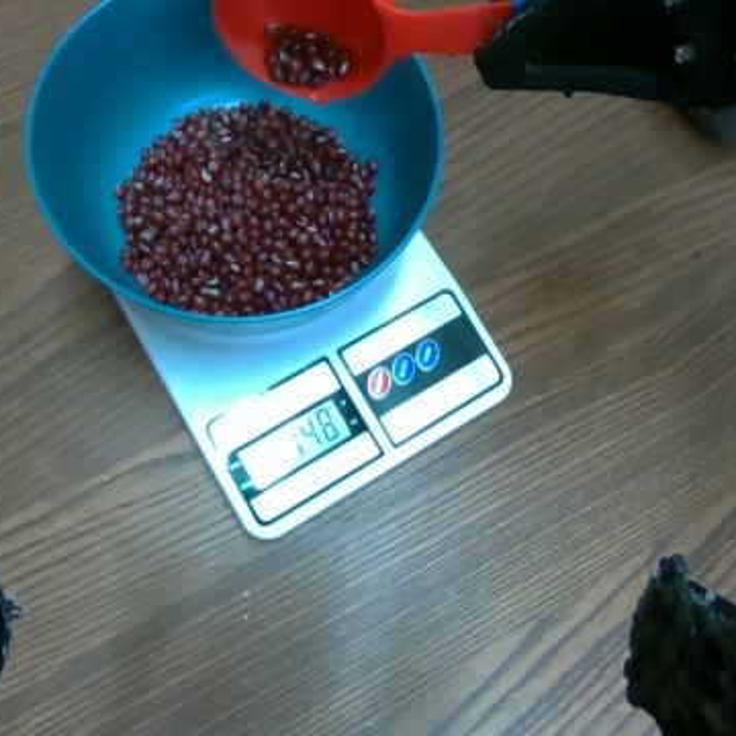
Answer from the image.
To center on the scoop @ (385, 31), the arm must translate right.
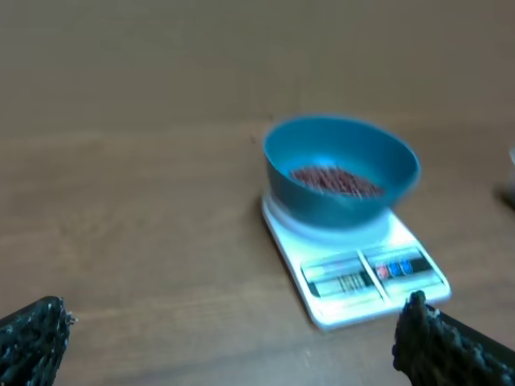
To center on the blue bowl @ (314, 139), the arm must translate right.
